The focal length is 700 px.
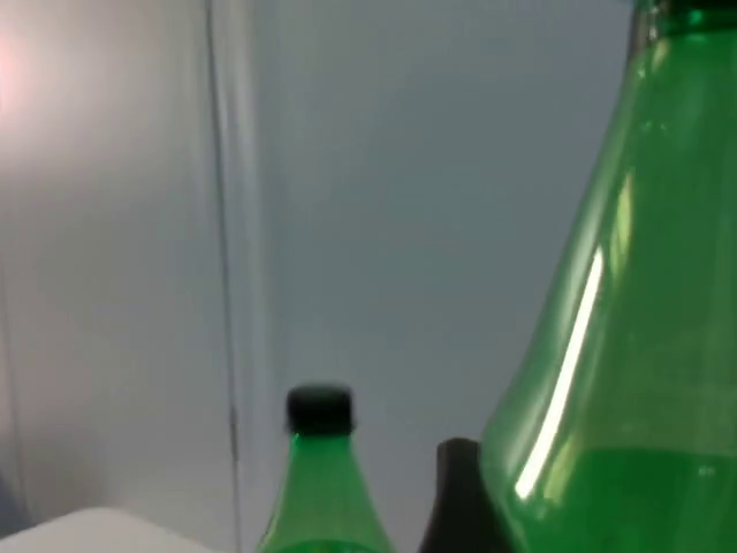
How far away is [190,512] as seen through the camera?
26.28 inches

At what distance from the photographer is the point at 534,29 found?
409mm

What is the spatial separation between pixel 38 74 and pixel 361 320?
1.522 feet

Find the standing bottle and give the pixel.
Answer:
[317, 472]

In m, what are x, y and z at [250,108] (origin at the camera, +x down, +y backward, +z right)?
(-0.147, -0.552, -0.091)

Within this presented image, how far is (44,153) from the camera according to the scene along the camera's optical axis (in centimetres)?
73.7

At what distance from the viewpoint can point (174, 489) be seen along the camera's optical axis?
67.8 cm

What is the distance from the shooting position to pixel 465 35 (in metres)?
0.436

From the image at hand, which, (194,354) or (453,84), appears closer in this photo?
(453,84)

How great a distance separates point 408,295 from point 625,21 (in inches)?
8.32

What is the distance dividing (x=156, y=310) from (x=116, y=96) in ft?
0.658

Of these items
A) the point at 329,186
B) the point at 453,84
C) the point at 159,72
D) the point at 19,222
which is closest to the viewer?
the point at 453,84

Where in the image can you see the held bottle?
(622, 347)

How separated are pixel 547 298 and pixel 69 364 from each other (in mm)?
551

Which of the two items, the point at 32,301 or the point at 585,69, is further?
the point at 32,301

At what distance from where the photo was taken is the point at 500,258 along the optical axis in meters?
0.439

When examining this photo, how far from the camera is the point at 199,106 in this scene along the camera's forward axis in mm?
586

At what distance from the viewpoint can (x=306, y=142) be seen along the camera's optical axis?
52.2 centimetres

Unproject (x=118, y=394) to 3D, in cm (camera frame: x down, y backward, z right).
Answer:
(9.9, -71.5, -25.2)
